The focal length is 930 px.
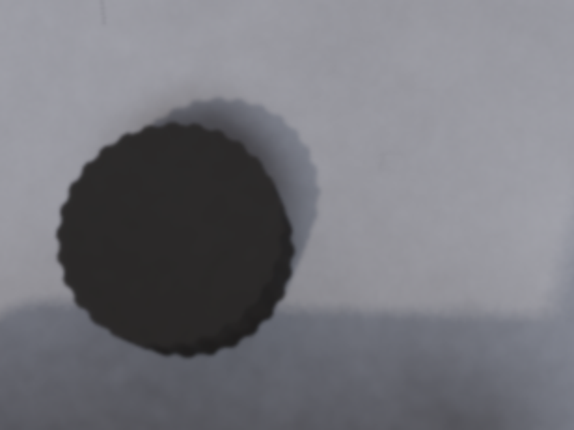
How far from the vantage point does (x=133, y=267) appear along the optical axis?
14.5 cm

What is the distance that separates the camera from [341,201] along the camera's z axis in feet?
0.53

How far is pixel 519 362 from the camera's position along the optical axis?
0.15 m

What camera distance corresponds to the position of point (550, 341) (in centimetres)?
15.2

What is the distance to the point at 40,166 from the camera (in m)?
0.17

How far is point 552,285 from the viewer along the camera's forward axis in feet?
0.51
